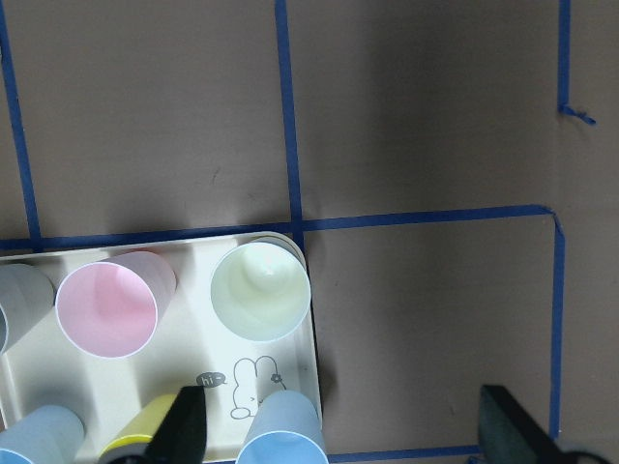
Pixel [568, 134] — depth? About 397 mm from the camera.
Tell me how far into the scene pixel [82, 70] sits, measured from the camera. Its depth is about 387 mm.
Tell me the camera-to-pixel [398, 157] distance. About 401 mm from the camera.
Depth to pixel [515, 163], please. It's roughly 402 mm from the lens.
